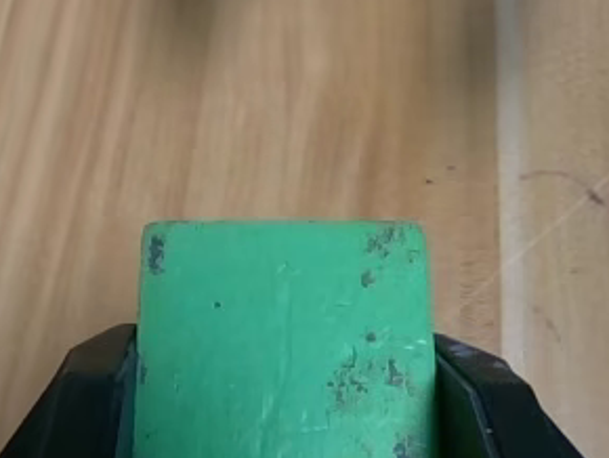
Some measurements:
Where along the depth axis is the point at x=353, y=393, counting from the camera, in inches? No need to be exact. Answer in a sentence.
The camera's distance to the point at x=353, y=393 comes out to 4 in.
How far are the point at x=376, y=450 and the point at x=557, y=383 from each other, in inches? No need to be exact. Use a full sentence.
The point at x=376, y=450 and the point at x=557, y=383 sit about 4 in from each other.
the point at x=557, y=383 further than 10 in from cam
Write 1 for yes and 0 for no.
0
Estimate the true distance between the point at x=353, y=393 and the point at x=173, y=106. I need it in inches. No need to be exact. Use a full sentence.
The actual distance between the point at x=353, y=393 and the point at x=173, y=106 is close to 6 in.
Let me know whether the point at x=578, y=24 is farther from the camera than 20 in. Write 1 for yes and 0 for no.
0
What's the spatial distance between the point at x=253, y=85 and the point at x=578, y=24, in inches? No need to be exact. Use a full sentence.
Measured in 3D, the distance from the point at x=253, y=85 to the point at x=578, y=24 is 4 in.
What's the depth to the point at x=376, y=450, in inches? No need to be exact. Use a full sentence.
The distance from the camera to the point at x=376, y=450 is 4 in.
